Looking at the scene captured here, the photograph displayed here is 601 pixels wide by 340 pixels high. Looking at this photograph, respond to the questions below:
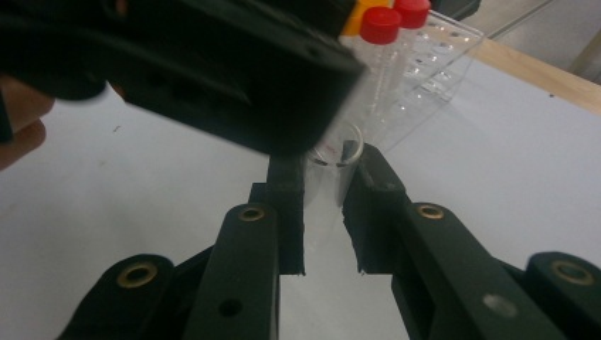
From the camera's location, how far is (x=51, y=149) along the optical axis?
0.866 ft

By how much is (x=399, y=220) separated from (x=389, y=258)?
0.012 meters

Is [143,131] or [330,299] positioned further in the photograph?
[143,131]

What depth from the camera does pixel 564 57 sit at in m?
1.628

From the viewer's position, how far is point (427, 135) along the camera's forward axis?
0.286 m

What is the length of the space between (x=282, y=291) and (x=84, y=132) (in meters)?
0.229

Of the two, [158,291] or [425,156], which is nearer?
[158,291]

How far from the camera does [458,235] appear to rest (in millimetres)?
65

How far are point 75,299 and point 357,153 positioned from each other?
0.206 metres

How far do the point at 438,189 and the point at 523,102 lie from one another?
0.531ft

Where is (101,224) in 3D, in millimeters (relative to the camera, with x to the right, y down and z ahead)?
(-144, 40, 222)

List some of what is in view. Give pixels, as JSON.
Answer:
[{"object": "clear open tube", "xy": [339, 145]}]

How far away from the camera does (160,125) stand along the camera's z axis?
0.287 meters

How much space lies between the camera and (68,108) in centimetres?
29.5

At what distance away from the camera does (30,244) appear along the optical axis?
21.2 cm

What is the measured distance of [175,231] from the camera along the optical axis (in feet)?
0.725

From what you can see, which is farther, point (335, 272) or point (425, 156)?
point (425, 156)

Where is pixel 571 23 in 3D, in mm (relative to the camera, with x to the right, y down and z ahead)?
(1647, -889, 1861)
